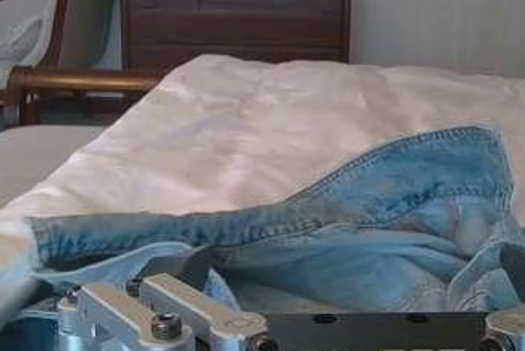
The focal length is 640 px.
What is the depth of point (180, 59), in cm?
324.7
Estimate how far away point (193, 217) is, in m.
0.512
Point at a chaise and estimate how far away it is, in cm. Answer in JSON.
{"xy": [50, 21], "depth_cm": 291.4}
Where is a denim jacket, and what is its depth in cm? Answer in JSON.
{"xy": [406, 228], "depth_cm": 61.2}
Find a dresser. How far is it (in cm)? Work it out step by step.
Pixel: (273, 13)
Edge pixels: (121, 19), (349, 10)
Apparent size = √((349 - 121)² + (19 - 10)²) = 228 px
Real size ≈ 113.8 cm
Depth = focal length · real size / apparent size = 640 · 113.8 / 228 = 319.4 cm
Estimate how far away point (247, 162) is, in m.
0.852
